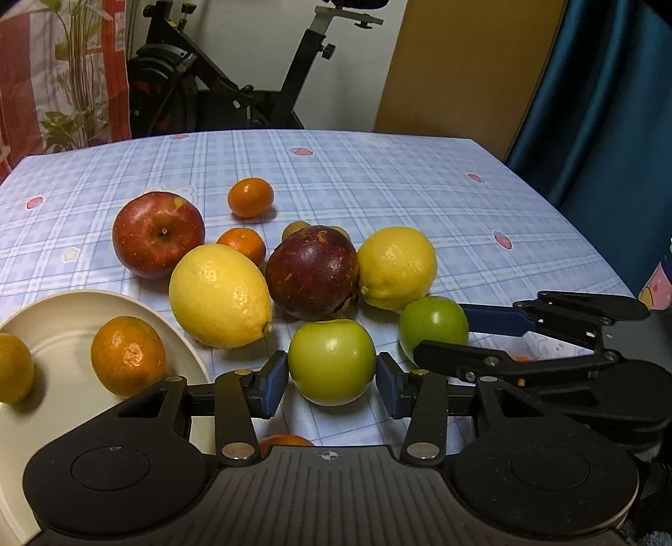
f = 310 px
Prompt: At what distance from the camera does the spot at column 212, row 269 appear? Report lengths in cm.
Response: roughly 15.7 centimeters

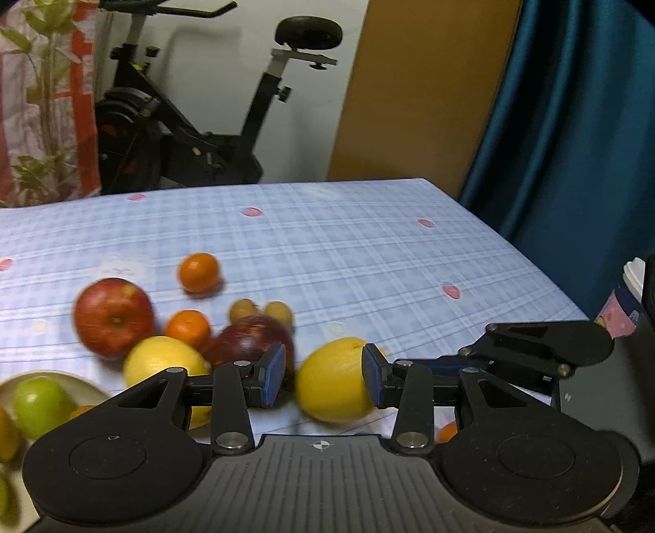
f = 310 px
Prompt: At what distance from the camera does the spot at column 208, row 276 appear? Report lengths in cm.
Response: roughly 26.0 centimeters

